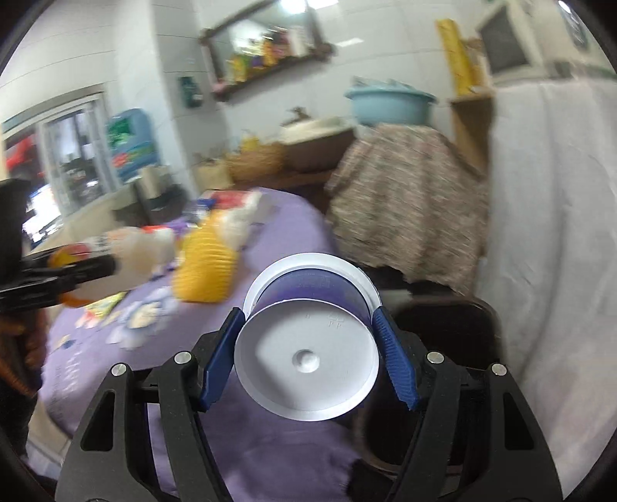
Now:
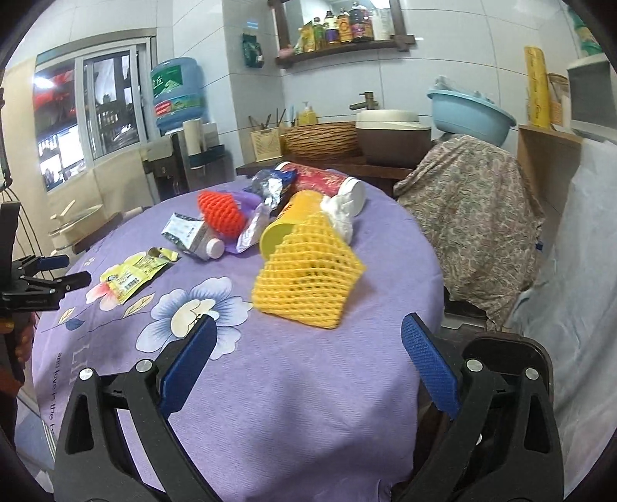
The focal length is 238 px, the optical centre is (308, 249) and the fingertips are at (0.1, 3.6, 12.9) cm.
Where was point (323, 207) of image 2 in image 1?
[223, 220]
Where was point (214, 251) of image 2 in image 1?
[159, 269]
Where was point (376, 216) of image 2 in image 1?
[281, 218]
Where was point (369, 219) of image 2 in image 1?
[274, 221]
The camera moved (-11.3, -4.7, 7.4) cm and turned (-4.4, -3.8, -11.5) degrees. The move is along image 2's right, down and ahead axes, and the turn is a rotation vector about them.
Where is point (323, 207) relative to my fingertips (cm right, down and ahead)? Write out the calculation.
Same point in image 1: (223, 220)
Lens distortion: too large to triangulate
Depth: about 27.6 cm
Right of the camera = (x - centre x) * depth / focal length = (323 - 308) * 27.6 / 238 = 1.7 cm
Down from the camera = (y - centre y) * depth / focal length = (207 - 249) * 27.6 / 238 = -4.9 cm
From the fingertips = (right, down, depth) - fingertips = (1.7, -4.9, 27.6) - (0.1, 3.6, 12.9) = (1.6, -8.5, 14.7) cm
Between the fingers? no
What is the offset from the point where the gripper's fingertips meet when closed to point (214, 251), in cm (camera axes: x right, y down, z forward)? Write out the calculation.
Same point in image 1: (159, 269)
Lens distortion: too large to triangulate
Depth: about 31.1 cm
Right of the camera: about -13.0 cm
Down from the camera: about 0.2 cm
From the fingertips = (right, down, depth) - fingertips = (-13.0, 0.2, 31.1) - (0.1, 3.6, 12.9) = (-13.1, -3.4, 18.2) cm
Between the fingers? no
